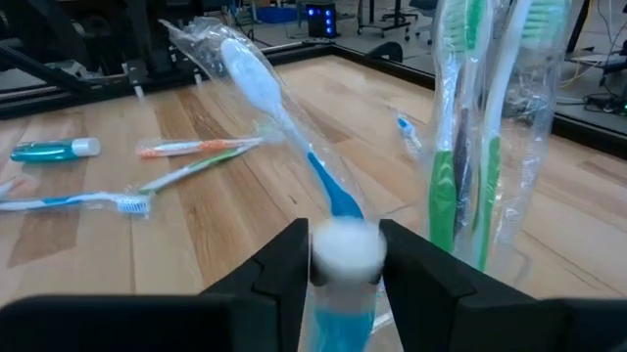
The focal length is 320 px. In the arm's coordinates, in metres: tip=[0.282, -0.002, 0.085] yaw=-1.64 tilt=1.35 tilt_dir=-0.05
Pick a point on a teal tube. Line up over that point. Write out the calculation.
Teal tube: pixel (341, 313)
Going straight down, the gripper lands at: (344, 230)
Gap right in the picture ~ -0.003 m
Gap up in the picture ~ -0.024 m
Picture right, in the arm's axes = (cos(yaw), sin(yaw)) = (cos(-1.64), sin(-1.64)) = (-0.069, -0.998)
Picture up, in the arm's axes = (-sin(yaw), cos(yaw)) = (0.998, -0.069)
Move = gap right * picture right + gap up * picture up = -0.003 * (-0.069, -0.998) + (-0.024) * (0.998, -0.069) = (-0.024, 0.005) m
Target = tip + move = (0.282, -0.002) + (-0.024, 0.005) = (0.258, 0.003) m
Distance to move = sqrt((-0.024)**2 + 0.005**2) = 0.025 m
Lined up before moving (within 0.02 m)? 0.025 >= 0.02, so no
